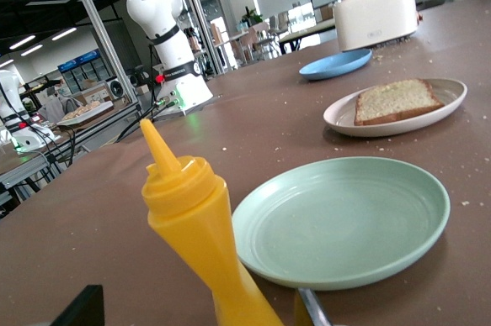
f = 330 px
what in-plane offset gets the end effector aligned with the yellow squeeze bottle in the wrist cam view
Left: 0.5 centimeters / up: 5.2 centimeters
On which side, left or right, of the fingers is the plate located at 336,223?
Right
How far forward along the approach axis does the plate located at 336,223 sit relative to the gripper's fingertips?
About 15.4 centimeters
